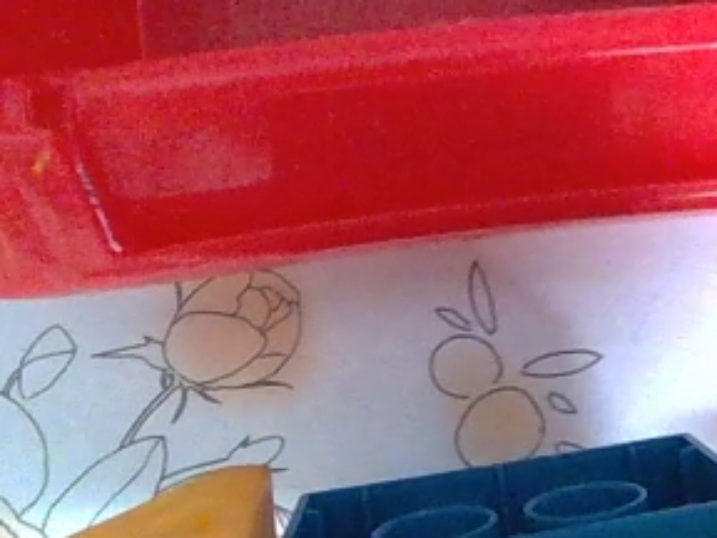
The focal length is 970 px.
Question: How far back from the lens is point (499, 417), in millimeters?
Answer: 137 mm

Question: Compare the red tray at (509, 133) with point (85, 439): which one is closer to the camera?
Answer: the red tray at (509, 133)

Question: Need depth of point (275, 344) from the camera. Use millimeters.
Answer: 138 mm

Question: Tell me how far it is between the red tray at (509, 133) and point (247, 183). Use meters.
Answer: 0.027 m

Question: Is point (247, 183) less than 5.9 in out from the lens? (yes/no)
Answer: yes

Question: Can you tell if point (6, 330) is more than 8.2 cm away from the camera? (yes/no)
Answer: yes

